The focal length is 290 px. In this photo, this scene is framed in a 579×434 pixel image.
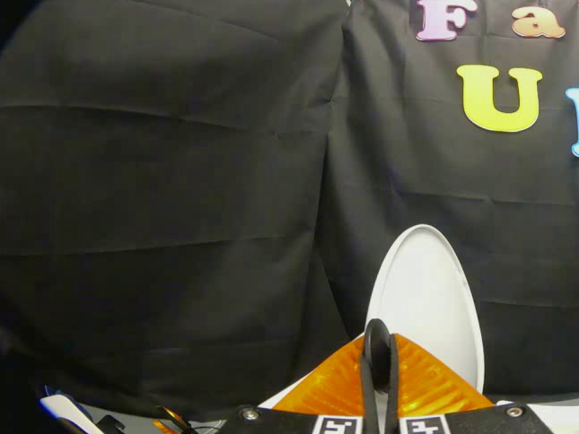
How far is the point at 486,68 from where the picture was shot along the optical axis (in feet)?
2.55

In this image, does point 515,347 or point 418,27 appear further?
point 418,27

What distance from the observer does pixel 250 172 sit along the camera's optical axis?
90.0cm

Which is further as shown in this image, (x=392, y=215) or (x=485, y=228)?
(x=392, y=215)

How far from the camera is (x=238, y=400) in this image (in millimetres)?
869

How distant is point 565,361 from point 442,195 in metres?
0.91

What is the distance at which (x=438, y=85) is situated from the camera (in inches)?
34.77

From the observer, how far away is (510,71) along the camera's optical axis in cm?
72.1

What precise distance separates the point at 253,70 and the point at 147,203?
1.825 ft

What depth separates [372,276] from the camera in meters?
1.02

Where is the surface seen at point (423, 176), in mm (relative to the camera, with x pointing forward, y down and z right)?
(924, -165, 452)

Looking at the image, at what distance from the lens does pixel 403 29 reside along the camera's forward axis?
37.68 inches

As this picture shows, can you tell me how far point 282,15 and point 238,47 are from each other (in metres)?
0.28

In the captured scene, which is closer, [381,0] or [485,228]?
[485,228]

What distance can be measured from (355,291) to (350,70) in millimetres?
1028

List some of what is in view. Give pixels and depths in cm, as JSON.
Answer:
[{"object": "black cloth wall", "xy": [164, 151], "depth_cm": 72.0}]

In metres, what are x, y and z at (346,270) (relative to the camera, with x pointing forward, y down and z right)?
(1.073, 0.230, 0.209)

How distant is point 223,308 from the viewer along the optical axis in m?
0.86
